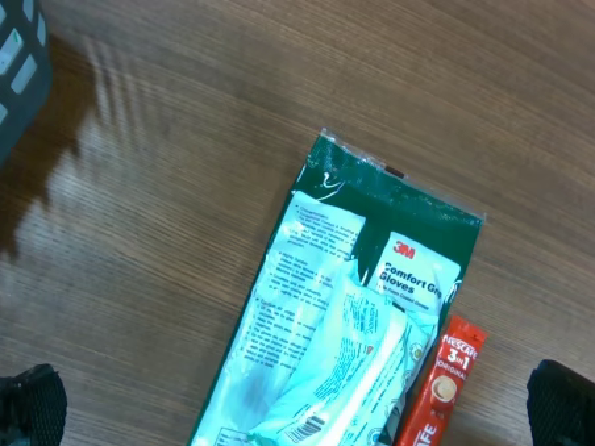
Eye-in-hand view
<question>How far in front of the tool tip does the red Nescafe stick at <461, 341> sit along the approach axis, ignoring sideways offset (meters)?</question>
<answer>0.169</answer>
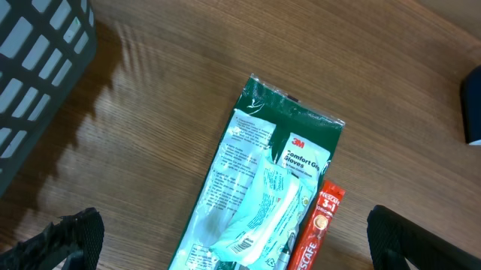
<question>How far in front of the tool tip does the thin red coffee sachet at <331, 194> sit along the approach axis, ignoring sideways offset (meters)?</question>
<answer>0.171</answer>
